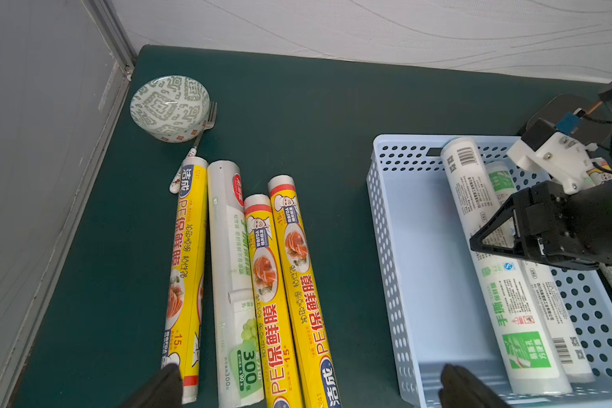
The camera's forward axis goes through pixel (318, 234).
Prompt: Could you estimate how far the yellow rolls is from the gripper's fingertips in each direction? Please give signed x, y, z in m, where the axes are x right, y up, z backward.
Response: [-0.019, -0.034, -0.229]

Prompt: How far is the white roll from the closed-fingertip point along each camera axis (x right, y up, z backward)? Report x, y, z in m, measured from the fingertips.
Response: [0.233, -0.031, -0.215]

